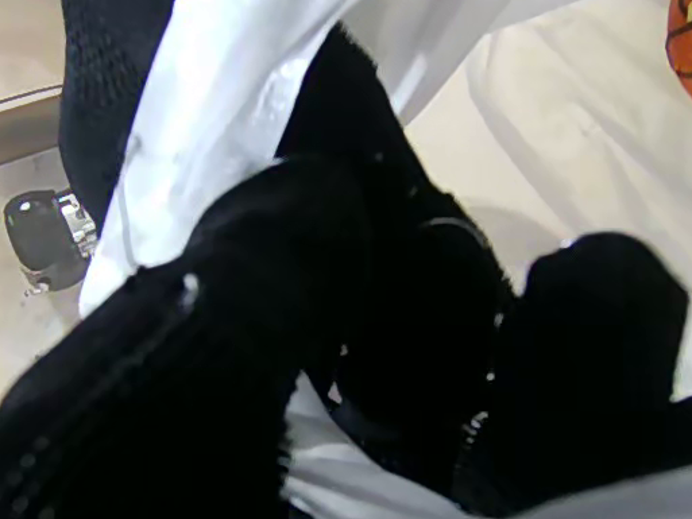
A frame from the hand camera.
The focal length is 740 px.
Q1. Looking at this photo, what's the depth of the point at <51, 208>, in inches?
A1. Close to 30.1 in.

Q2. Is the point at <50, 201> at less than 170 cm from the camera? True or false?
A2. true

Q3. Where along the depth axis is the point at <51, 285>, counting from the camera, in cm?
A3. It's roughly 72.4 cm from the lens.

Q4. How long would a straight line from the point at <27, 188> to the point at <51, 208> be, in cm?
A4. Roughly 4.0 cm.

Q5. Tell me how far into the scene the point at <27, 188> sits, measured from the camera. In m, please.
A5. 0.777 m or so.

